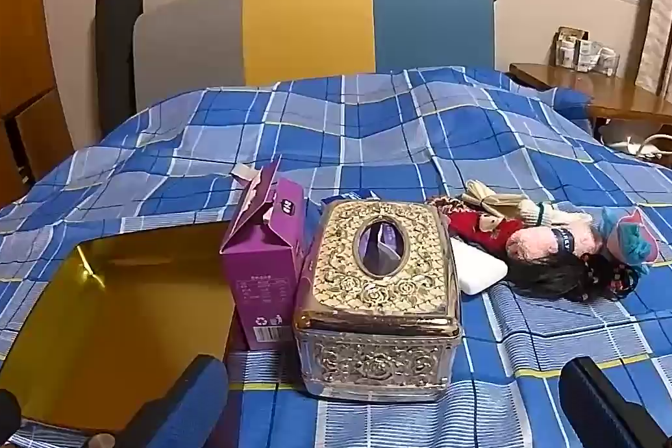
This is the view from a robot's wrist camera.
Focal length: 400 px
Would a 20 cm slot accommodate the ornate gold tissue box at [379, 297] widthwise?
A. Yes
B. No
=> A. Yes
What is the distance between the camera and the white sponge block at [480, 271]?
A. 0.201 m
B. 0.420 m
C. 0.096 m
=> B. 0.420 m
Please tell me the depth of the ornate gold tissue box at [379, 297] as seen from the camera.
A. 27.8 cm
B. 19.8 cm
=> A. 27.8 cm
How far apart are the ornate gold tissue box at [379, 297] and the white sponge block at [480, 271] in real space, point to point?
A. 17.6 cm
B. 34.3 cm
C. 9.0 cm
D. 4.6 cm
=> A. 17.6 cm
